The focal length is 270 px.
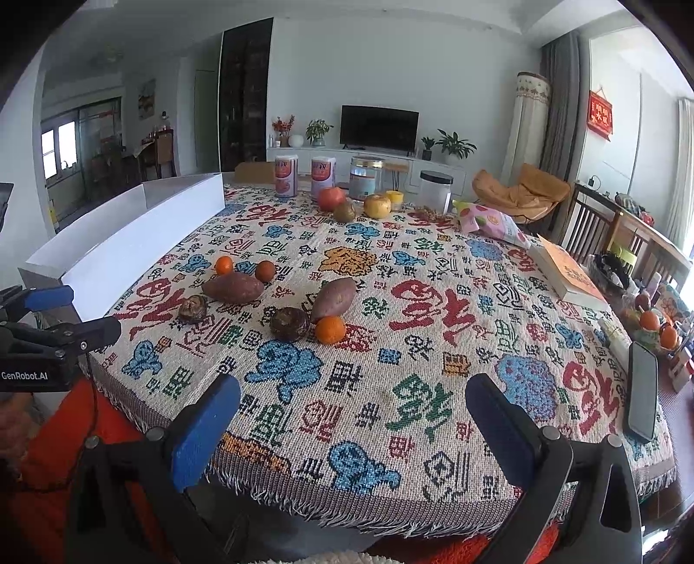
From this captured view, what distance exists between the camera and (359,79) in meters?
2.280

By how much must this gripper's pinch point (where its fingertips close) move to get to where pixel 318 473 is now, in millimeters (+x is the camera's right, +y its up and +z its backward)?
(-27, -99, -47)

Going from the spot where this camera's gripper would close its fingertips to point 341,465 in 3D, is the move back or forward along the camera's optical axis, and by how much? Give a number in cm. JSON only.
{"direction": "forward", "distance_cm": 5.4}

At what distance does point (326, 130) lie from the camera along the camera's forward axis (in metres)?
2.664

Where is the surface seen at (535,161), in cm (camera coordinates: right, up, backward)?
(189.0, 140.4, -198.2)

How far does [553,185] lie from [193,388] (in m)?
2.620

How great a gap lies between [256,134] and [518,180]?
3.097m

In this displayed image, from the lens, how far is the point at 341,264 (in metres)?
0.424

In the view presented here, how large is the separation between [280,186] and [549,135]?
2750 millimetres

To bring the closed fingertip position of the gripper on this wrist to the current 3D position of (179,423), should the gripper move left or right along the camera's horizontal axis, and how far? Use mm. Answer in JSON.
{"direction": "left", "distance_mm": 58}

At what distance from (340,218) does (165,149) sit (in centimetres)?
440.3

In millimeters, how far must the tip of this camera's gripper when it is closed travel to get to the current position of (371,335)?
175

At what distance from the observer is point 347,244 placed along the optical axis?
0.485 metres

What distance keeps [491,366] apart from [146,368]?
39.4 centimetres

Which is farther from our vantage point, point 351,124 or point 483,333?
point 351,124

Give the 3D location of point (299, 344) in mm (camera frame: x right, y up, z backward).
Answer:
(-57, -49, -286)

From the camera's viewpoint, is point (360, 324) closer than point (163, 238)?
Yes

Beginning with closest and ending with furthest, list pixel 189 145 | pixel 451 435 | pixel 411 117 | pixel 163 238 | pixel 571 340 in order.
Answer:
1. pixel 451 435
2. pixel 571 340
3. pixel 163 238
4. pixel 411 117
5. pixel 189 145

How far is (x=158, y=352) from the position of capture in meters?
0.251

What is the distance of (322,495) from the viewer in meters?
0.163

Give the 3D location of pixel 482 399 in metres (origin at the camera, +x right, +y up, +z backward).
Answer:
(0.052, -0.040, -0.091)

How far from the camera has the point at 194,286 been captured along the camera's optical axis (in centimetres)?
35.5

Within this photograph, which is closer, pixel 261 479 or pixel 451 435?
pixel 261 479

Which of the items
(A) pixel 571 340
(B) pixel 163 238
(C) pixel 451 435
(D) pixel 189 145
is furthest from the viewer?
(D) pixel 189 145

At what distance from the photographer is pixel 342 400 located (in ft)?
0.769

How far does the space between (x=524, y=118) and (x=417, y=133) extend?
4.052 ft

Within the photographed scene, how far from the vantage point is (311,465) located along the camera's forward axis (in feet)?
0.592
